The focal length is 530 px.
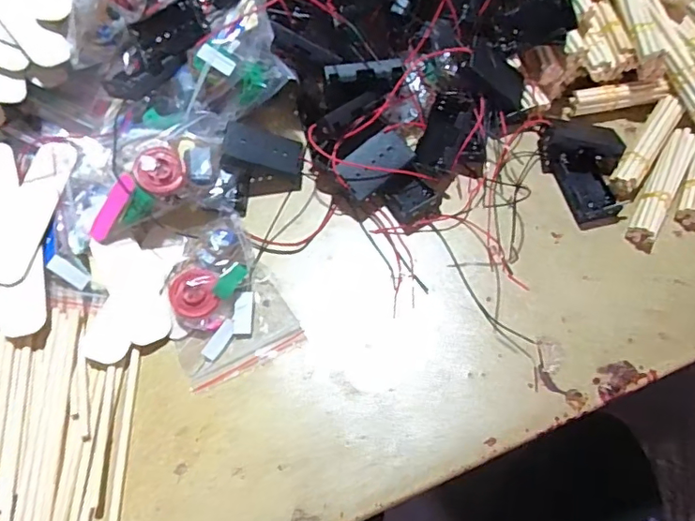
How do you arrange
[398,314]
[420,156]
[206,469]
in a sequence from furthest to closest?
[420,156] → [398,314] → [206,469]

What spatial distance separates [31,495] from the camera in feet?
1.036

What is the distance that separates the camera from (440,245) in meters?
0.382

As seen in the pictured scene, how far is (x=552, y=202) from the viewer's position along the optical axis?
0.394m

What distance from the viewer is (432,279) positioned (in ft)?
1.212

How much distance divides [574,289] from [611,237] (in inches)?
2.07

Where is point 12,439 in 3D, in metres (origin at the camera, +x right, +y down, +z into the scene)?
(-0.199, 0.107, 0.328)

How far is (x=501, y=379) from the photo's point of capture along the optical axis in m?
0.335

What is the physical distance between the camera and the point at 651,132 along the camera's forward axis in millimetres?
399

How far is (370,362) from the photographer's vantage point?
34.7 cm

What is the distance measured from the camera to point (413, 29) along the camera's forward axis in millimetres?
414

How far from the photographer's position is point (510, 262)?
0.372 m

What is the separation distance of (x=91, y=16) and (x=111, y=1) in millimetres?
19

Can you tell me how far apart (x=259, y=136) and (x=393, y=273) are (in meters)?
0.143

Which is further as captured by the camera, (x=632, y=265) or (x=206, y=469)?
(x=632, y=265)

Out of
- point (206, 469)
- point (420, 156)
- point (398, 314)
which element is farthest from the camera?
point (420, 156)

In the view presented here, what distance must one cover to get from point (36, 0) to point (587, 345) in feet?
1.527

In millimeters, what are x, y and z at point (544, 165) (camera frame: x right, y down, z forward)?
(155, -75, 409)

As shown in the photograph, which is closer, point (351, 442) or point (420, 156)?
point (351, 442)

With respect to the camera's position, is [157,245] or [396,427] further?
[157,245]

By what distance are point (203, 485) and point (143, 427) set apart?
54 mm

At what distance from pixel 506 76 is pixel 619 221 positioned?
0.144m

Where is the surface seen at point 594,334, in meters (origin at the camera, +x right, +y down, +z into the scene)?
(0.165, 0.050, 0.345)
